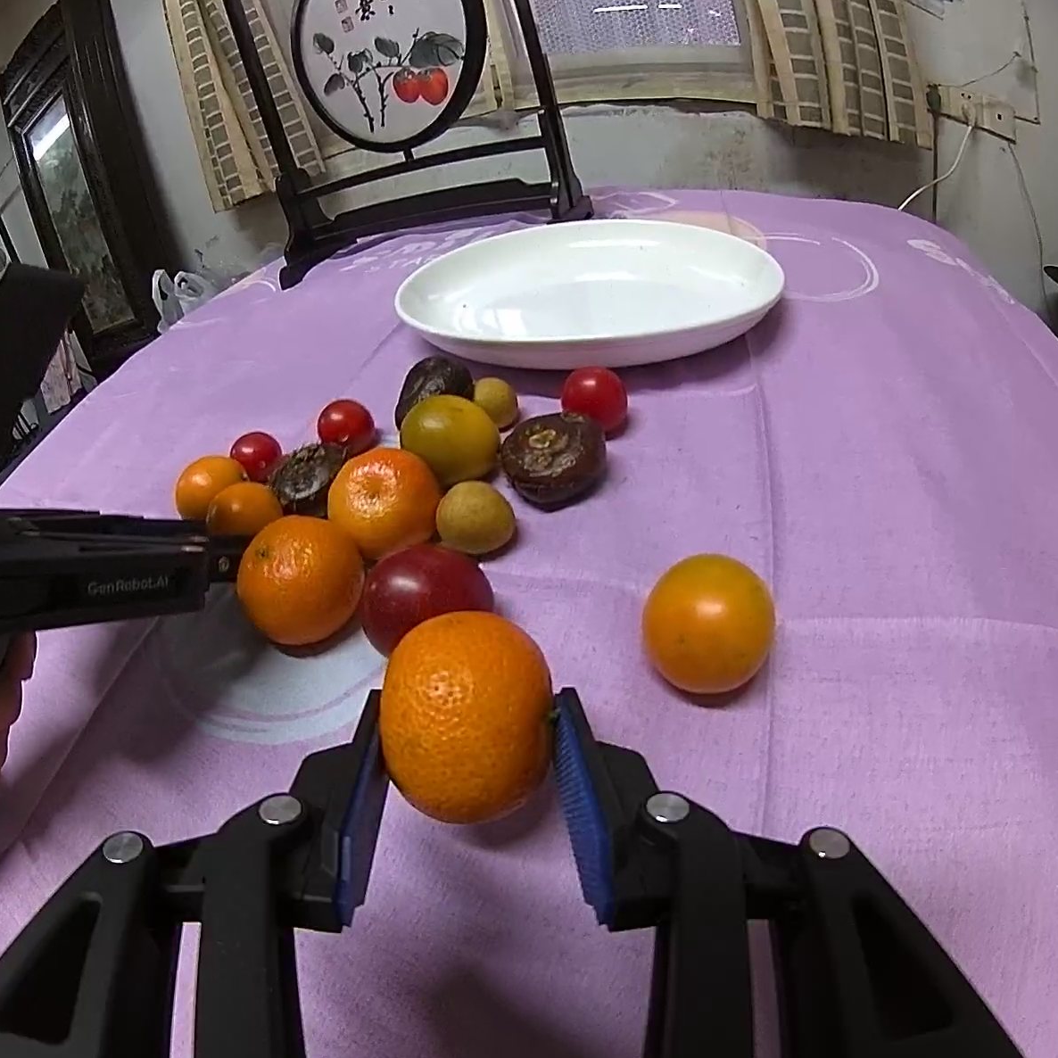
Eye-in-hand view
The mandarin measures 3.3 centimeters across.
Out of the empty dish and the mandarin, closest to the camera is the mandarin.
From the lens, the pebbled orange is about 17.1 centimeters away.
